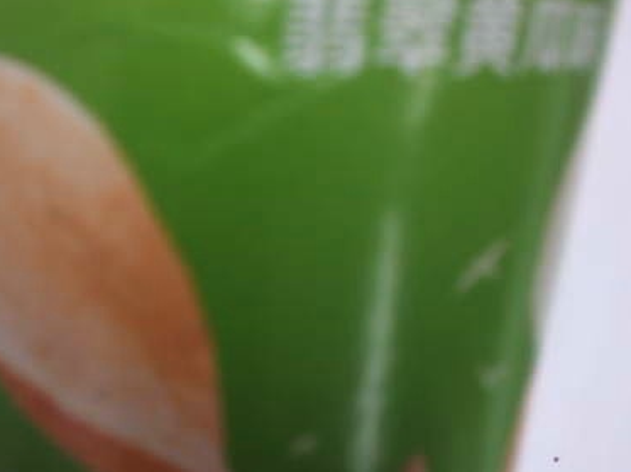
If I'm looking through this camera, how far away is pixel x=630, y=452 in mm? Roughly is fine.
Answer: Approx. 247 millimeters.
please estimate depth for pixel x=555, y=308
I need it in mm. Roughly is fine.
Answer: Approx. 239 millimeters.
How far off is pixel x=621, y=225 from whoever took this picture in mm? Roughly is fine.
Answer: Approx. 238 millimeters.
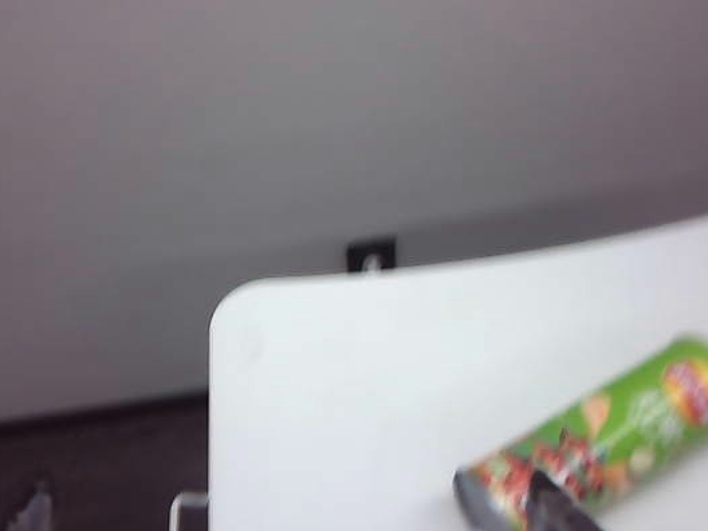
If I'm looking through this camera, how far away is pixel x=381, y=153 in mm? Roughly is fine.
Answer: Approx. 895 millimeters.
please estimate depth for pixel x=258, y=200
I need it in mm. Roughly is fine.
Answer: Approx. 923 millimeters.
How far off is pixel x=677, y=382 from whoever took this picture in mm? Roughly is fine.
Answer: Approx. 418 millimeters.
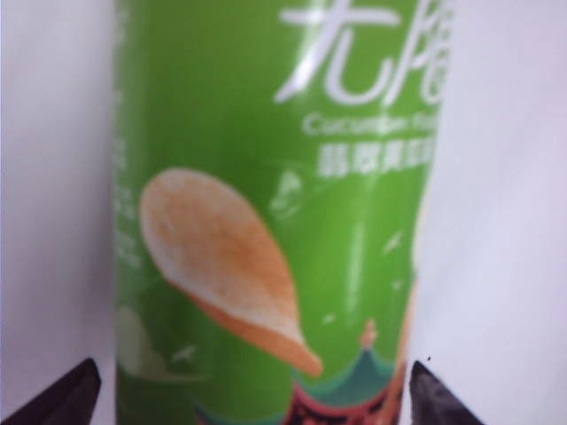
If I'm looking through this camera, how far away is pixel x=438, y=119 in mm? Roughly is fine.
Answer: Approx. 133 millimeters.
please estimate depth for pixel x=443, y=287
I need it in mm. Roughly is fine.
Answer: Approx. 147 millimeters.
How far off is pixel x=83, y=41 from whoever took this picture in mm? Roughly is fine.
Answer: Approx. 106 millimeters.
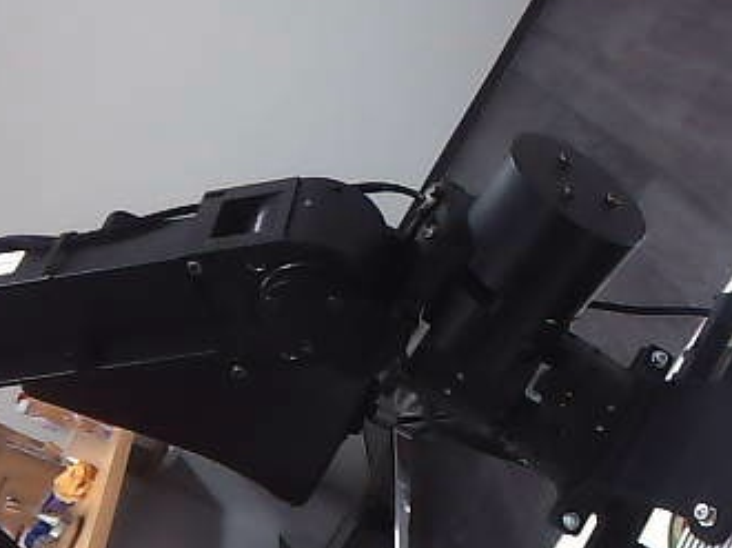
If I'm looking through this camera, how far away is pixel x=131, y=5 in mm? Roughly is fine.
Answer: Approx. 2755 millimeters.
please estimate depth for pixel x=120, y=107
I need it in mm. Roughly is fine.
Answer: Approx. 2819 millimeters.
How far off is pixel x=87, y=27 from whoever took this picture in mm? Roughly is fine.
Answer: Approx. 2740 millimeters.
